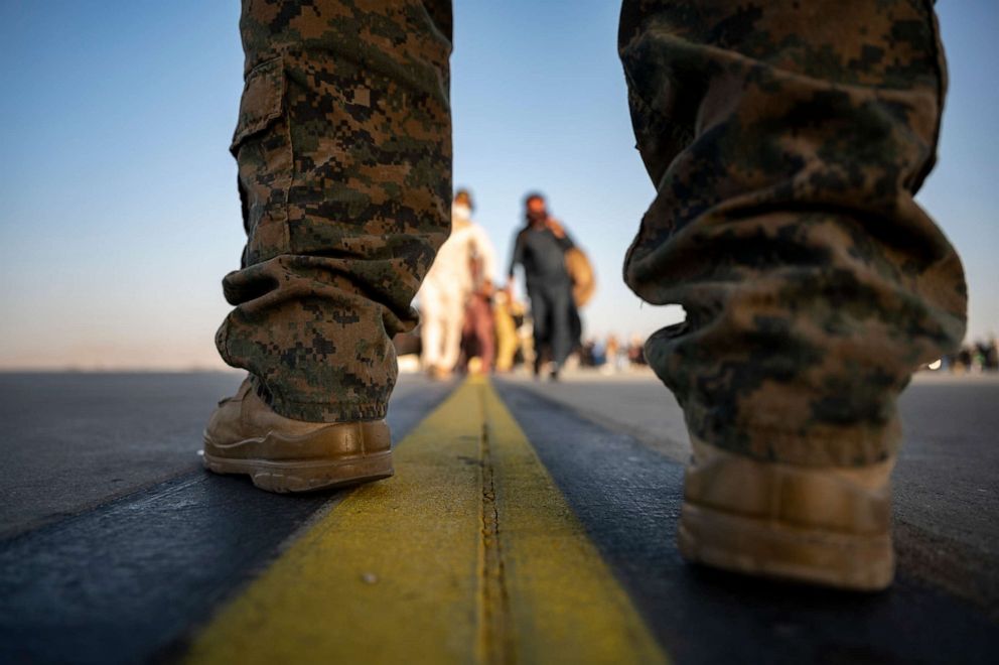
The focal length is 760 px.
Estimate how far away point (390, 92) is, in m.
0.76
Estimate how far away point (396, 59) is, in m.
0.76
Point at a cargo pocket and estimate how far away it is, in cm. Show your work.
Position in the image: (264, 162)
Edge pixels: (264, 63), (264, 259)
Size in the image = 259 − 63 = 196 px
Physical size ≈ 19.0 cm
Distance from the camera = focal length × physical size ÷ size in the image = 760 × 19.0 ÷ 196 = 73.7 cm
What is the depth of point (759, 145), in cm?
58.9
